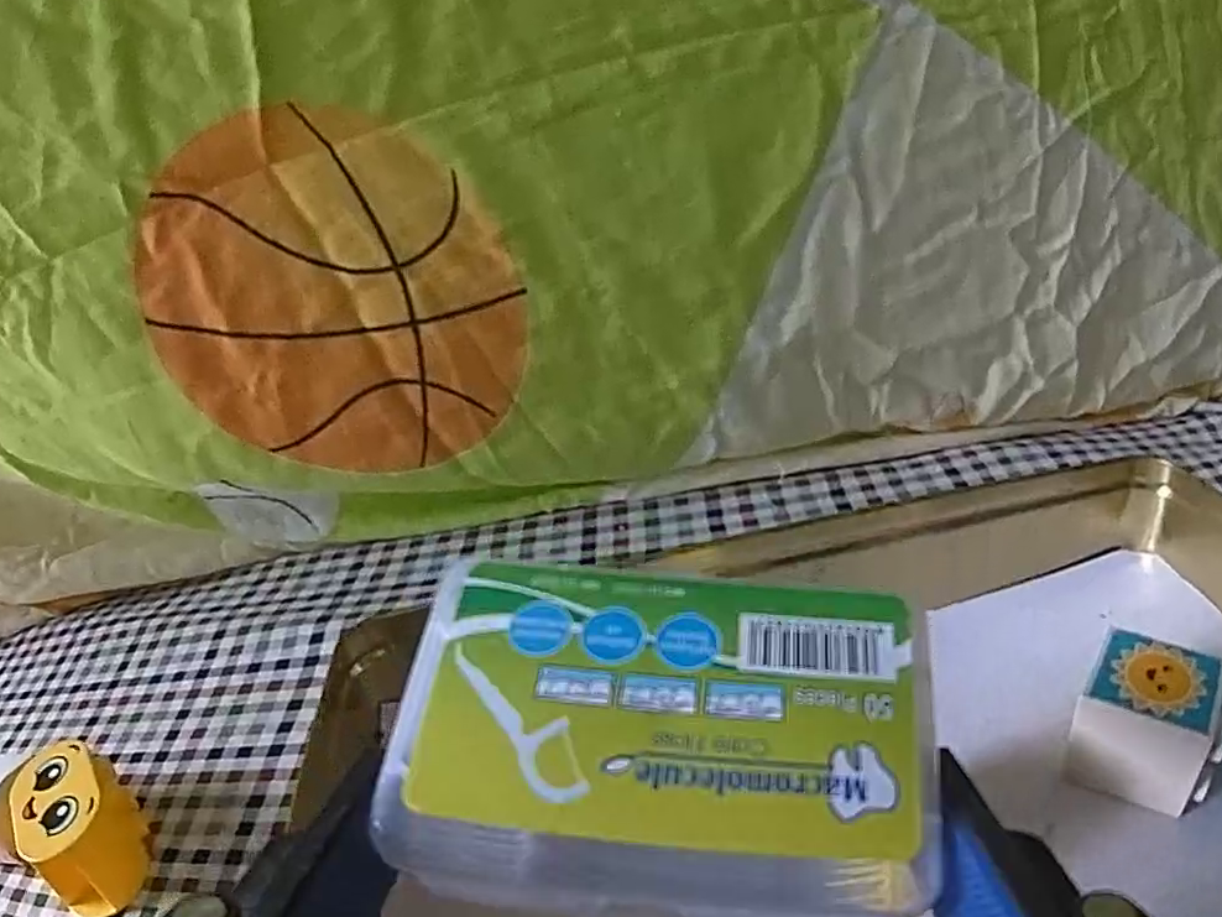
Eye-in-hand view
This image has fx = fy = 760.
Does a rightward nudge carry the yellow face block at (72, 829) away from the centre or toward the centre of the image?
Toward the centre.
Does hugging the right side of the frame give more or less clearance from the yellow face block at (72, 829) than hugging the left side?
More.
